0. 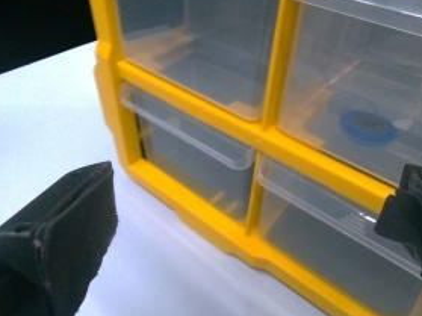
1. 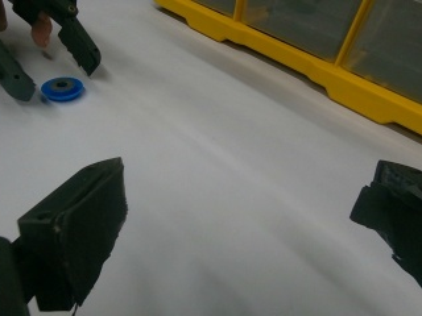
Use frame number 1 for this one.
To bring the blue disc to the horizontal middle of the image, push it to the right.
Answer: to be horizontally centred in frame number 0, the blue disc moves left.
